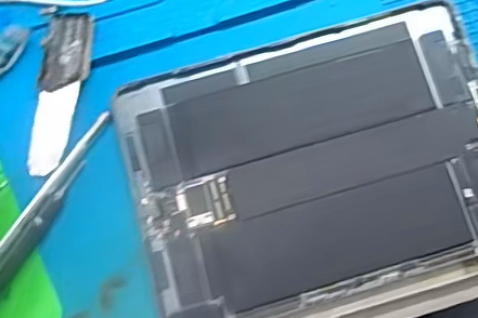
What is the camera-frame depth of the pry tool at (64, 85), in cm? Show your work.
Opposite edges: (71, 12), (43, 178)
Actual size parallel to the image plane ≈ 11.4 cm
Size in pixels = √((71 − 43)² + (178 − 12)²) = 168 px
Focal length ≈ 620 px
Distance from the camera = focal length × actual size ÷ size in pixels = 620 × 11.4 ÷ 168 = 42.1 cm
